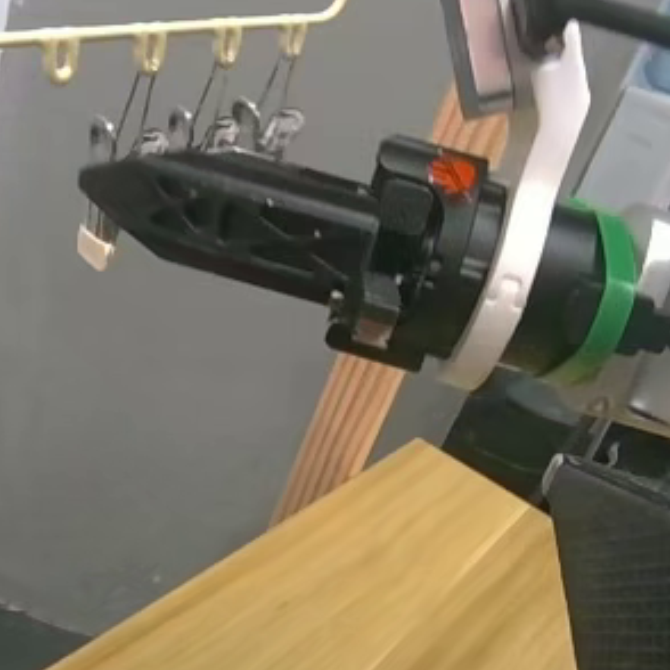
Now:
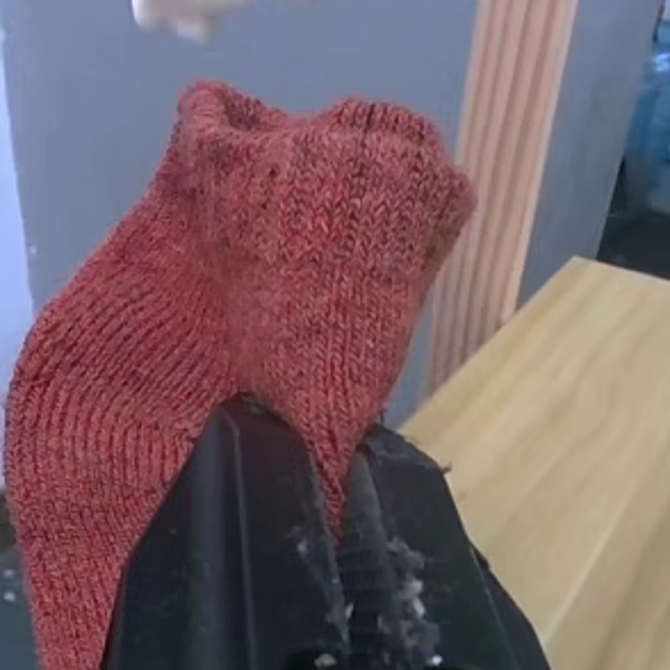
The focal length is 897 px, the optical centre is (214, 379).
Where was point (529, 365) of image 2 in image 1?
[361, 517]
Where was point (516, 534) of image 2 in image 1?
[317, 644]
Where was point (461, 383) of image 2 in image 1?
[306, 518]
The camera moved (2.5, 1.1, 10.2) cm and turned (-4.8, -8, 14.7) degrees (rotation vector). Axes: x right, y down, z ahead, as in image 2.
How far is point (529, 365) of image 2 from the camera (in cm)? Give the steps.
In image 1: (361, 517)
Lens distortion: small
Without the rotation = (361, 517) rotated by (4.8, 8, -14.7) degrees = (512, 386)
Disparity in y = 386 - 365 = 21 px
Pixels from centre = 386 - 379 = 7 px
Depth = (focal length * move down - pixels from centre * move ahead) / disparity = (897 * 1.1 - 7 * 10.2) / 21 = (986.7 - 71.4) / 21 = 915.3 / 21 = 43.6 cm
